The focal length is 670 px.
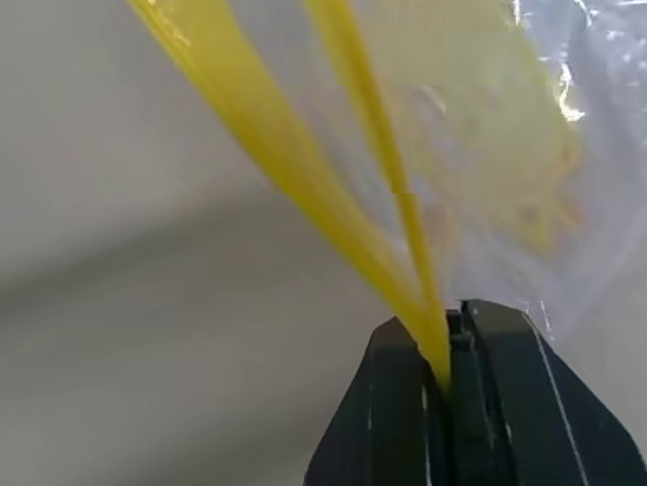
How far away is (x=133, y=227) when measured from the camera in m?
0.117

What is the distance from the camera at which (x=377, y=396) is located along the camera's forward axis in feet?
0.228

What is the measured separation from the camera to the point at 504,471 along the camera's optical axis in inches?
2.41

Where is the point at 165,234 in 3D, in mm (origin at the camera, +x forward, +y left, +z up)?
(117, 27, 1)

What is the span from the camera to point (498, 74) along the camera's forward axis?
0.146m

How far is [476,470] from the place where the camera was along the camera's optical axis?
0.209 feet

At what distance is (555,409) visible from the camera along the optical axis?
64mm

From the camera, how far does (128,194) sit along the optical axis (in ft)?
0.389

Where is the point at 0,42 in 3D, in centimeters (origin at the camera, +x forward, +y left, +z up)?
(12.0, 5.5, 3.4)

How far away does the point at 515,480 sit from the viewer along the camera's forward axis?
0.194ft

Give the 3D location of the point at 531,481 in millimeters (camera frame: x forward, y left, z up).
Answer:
(58, -19, -22)

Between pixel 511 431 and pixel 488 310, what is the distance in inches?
0.78

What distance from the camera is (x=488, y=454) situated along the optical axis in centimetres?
6.3
